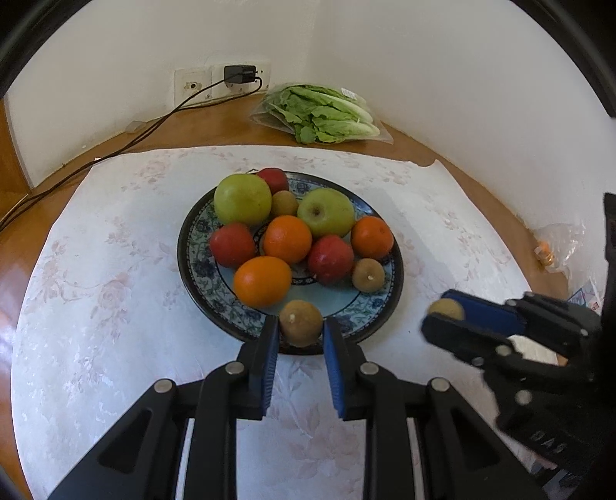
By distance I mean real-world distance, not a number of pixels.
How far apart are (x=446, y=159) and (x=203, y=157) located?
554 mm

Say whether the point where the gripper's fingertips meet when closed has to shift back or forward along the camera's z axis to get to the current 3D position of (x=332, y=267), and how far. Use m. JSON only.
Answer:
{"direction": "forward", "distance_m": 0.024}

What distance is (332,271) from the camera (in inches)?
6.12

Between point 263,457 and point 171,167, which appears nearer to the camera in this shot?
point 263,457

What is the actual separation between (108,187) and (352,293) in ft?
0.94

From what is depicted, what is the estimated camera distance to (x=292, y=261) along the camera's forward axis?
6.22 inches

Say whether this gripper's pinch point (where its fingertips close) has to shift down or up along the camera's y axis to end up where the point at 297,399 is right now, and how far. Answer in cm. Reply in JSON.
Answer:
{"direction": "down", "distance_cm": 4.6}

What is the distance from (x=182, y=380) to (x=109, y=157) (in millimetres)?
333

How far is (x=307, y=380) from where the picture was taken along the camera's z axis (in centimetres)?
13.2

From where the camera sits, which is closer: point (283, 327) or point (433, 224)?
point (283, 327)

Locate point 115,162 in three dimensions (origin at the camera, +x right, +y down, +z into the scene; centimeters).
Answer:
(-25.6, -14.1, 23.3)

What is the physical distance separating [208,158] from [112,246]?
0.16m

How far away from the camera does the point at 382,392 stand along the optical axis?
0.210 ft

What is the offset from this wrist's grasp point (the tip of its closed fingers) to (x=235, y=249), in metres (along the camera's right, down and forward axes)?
(-0.040, -0.043, 0.016)

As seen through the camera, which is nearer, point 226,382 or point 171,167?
point 226,382

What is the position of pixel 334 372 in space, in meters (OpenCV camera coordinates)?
(0.014, 0.042, 0.084)

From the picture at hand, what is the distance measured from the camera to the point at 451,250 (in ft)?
0.77

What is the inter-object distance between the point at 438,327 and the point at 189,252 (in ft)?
0.53

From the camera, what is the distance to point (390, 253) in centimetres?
19.0

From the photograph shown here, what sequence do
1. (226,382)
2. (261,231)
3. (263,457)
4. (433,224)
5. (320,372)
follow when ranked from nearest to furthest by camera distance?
(226,382) → (263,457) → (320,372) → (261,231) → (433,224)

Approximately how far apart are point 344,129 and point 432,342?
13.54 inches

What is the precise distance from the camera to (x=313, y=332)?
0.370ft

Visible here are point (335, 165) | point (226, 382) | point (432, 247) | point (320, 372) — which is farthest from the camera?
point (335, 165)

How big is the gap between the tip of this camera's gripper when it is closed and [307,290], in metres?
0.04

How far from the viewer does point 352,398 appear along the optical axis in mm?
68

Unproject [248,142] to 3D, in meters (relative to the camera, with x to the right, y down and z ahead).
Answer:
(-0.073, -0.174, 0.304)

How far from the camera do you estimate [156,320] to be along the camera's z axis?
0.13m
